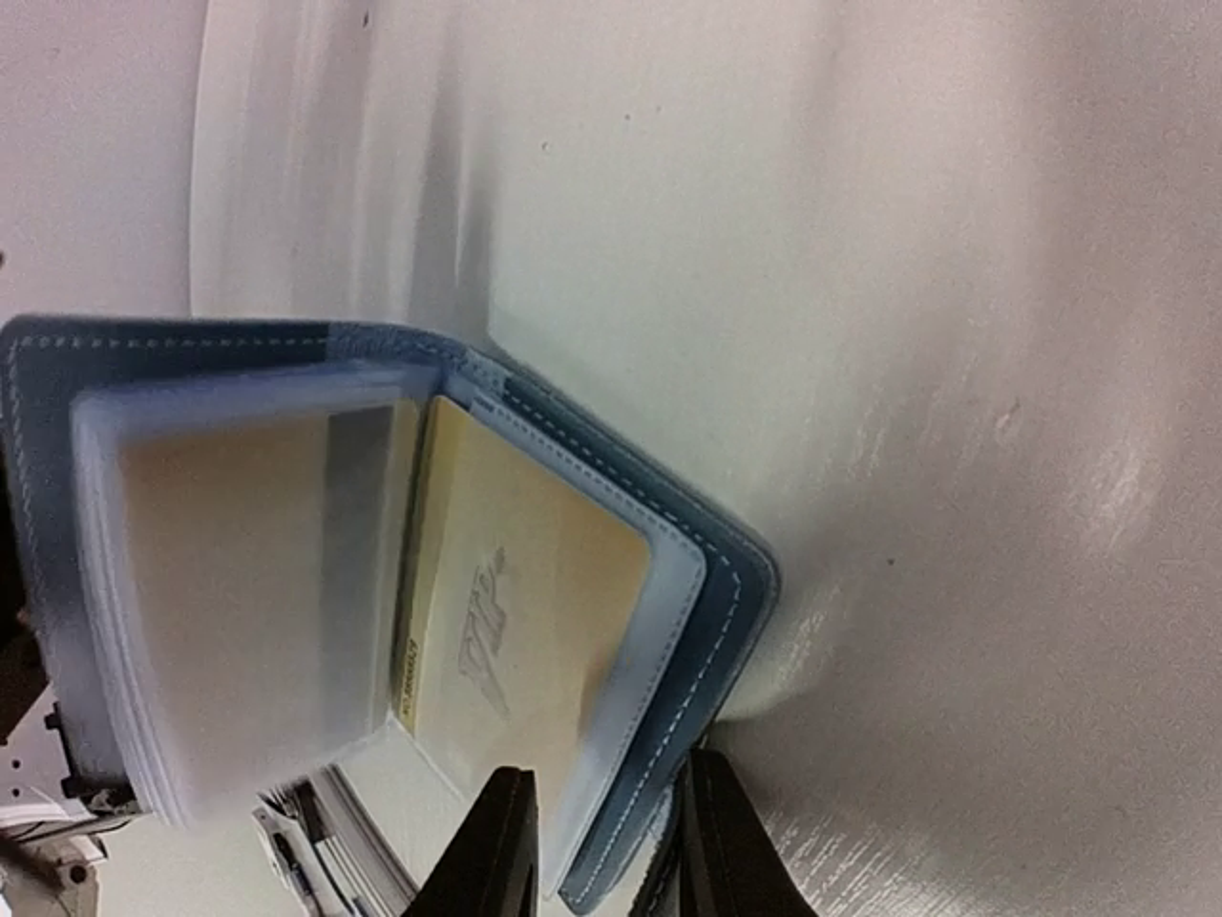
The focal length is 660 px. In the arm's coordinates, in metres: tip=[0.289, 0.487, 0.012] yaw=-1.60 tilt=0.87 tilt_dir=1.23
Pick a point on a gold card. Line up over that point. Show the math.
Gold card: at (527, 574)
Where the gripper would land: (608, 785)
Offset right in the image ≈ -0.018 m
Offset up in the image ≈ 0.032 m
Image right, in the arm's axes = (cos(yaw), sin(yaw)) = (cos(-1.60), sin(-1.60)) = (-0.029, -1.000)
Image up, in the arm's axes = (-sin(yaw), cos(yaw)) = (1.000, -0.029)
Move = offset right · image right + offset up · image up = -0.018 · (-0.029, -1.000) + 0.032 · (1.000, -0.029) = (0.033, 0.017) m
New position = tip + move = (0.289, 0.487) + (0.033, 0.017) = (0.322, 0.504) m
Distance to move = √(0.033² + 0.017²) = 0.037 m
Lined up before moving (within 0.02 m)? 0.037 ≥ 0.02, so no
